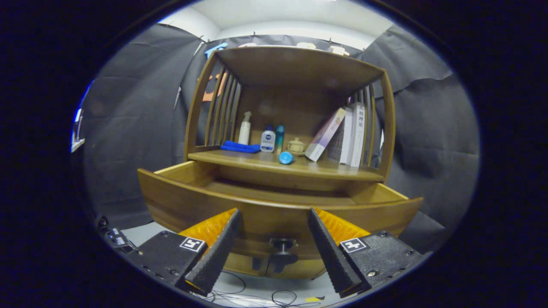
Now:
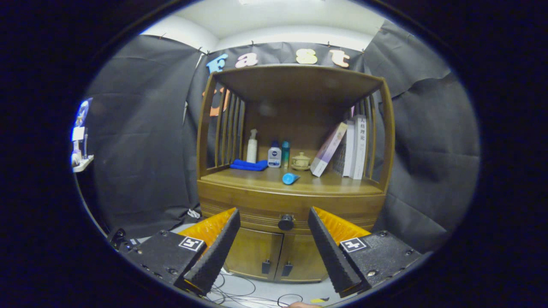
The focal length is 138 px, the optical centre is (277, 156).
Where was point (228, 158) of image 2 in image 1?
[219, 140]
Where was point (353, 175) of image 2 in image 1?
[350, 162]
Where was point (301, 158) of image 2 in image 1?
[296, 143]
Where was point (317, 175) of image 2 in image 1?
[314, 160]
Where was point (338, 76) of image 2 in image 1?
[340, 62]
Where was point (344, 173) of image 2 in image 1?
[341, 160]
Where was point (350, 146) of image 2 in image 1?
[348, 133]
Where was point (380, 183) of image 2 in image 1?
[380, 170]
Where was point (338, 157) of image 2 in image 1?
[334, 143]
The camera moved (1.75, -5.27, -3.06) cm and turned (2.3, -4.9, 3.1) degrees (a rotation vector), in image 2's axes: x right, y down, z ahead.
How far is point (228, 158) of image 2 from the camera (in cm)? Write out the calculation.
Match in image 1: (219, 140)
Lens distortion: small
With the camera's turn undone = (219, 140) rotated by (-2.3, 4.9, -3.1) degrees = (232, 149)
Disparity in y = 149 - 158 = -9 px, too small to triangulate
Estimated depth ≈ 54.6 cm
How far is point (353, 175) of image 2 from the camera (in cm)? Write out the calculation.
Match in image 1: (350, 162)
Lens distortion: too large to triangulate
Estimated depth ≈ 44.4 cm
